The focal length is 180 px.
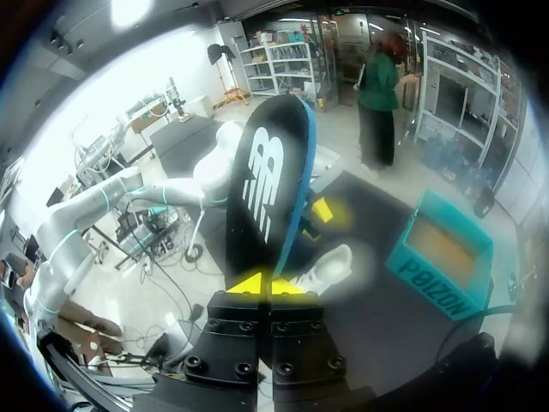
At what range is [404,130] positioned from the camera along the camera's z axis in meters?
2.199

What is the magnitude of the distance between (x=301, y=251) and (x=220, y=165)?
0.389 m

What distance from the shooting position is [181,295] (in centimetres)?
134.7

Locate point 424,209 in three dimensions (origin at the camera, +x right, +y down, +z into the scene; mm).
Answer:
(617, 3, 523)

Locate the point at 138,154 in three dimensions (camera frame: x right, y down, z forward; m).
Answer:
(-3.423, -1.421, 3.700)

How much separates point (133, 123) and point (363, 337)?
4.526 meters

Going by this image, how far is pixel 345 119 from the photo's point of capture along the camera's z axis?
9.055 feet

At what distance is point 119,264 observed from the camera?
1.647 m

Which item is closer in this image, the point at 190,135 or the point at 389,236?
the point at 389,236

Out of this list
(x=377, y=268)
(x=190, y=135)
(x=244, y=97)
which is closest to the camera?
(x=377, y=268)

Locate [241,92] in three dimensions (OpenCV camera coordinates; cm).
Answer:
(-77.4, -325.4, 430.2)

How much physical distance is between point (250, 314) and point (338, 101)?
165.82 inches

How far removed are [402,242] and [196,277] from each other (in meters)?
1.549

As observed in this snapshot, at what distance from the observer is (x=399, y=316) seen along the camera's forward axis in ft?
1.229

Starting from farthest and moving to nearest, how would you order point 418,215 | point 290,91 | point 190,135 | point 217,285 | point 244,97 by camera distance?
point 244,97 → point 290,91 → point 190,135 → point 217,285 → point 418,215

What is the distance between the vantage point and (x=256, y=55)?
3474 millimetres

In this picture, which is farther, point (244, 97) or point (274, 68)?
point (244, 97)

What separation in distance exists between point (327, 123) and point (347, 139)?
628mm

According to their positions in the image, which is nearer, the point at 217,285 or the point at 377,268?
the point at 377,268

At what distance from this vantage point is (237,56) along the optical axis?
3.540m

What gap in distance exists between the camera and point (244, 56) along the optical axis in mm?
3601

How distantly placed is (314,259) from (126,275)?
7.366 feet

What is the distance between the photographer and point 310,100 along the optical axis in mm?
3160
